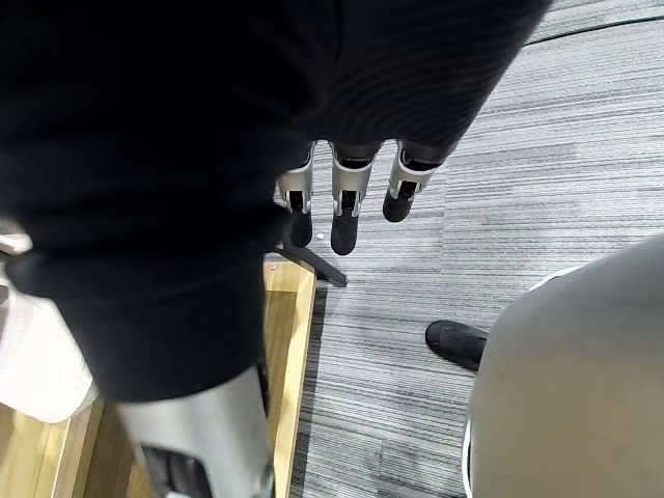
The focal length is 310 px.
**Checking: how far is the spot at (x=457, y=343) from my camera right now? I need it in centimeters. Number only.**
50.8

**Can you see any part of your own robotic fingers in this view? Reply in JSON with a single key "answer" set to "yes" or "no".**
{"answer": "yes"}

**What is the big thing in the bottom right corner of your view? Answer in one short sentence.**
It is a smooth, rounded, pale grey-beige object, though I can't tell exactly what it is.

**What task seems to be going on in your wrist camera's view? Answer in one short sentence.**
No clear task can be made out, as my fingers are just held open above the floor without visibly gripping anything.

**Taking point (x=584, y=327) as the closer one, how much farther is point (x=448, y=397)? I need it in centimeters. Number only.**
38.5

